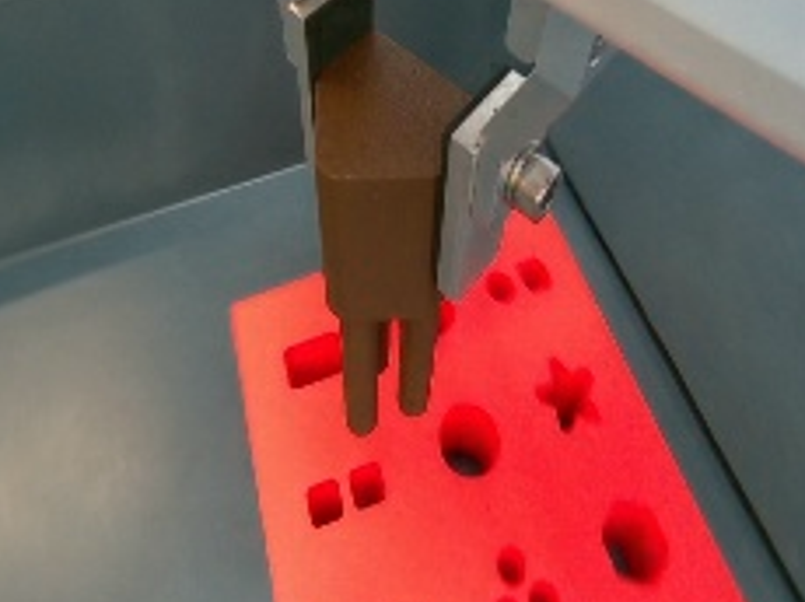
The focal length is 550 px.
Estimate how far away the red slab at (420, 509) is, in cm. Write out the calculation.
True size: about 22.9 cm
Endpoints: (269, 551), (664, 444)
Size in the image = sqrt((664 - 269)^2 + (551 - 444)^2) = 409 px
Depth = focal length * true size / size in the image = 550 * 22.9 / 409 = 30.8 cm
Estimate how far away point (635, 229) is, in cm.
41.5
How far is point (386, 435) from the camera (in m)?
0.32
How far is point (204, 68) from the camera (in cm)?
42.5
